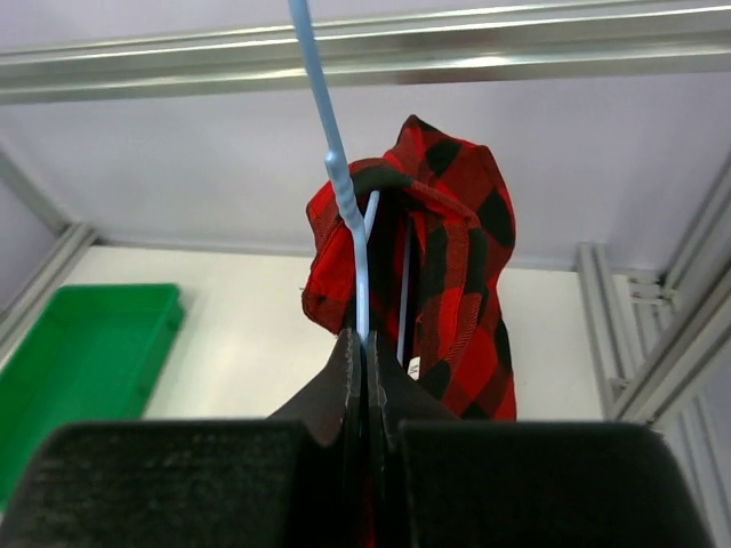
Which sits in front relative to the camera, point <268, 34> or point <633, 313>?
point <268, 34>
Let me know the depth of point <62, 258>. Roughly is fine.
Point <62, 258> sits about 91 cm away.
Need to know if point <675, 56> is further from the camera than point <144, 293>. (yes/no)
No
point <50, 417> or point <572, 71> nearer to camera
It's point <572, 71>.
